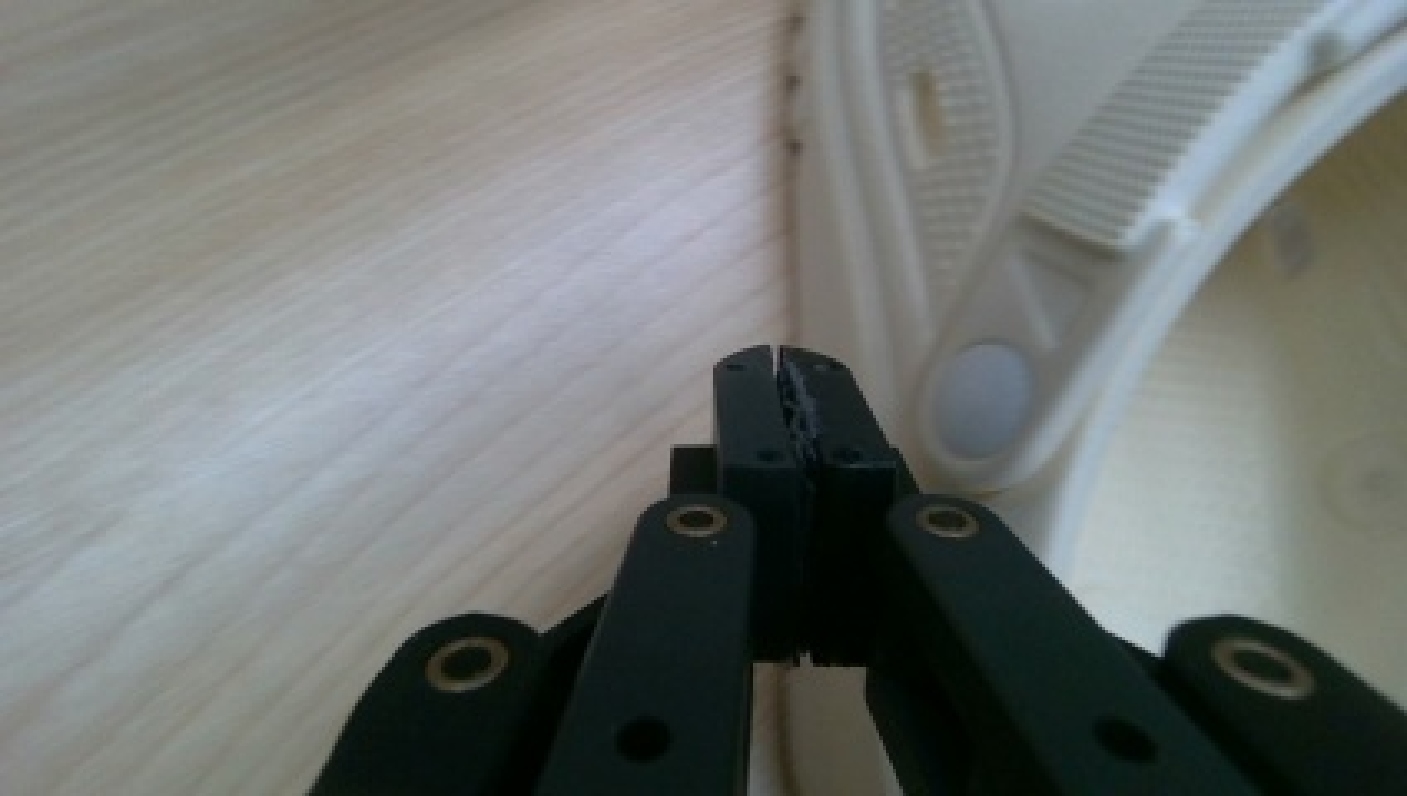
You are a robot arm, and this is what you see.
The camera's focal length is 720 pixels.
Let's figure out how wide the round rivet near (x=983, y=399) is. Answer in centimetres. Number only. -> 1.3
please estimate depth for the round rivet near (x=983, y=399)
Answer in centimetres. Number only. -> 9.5
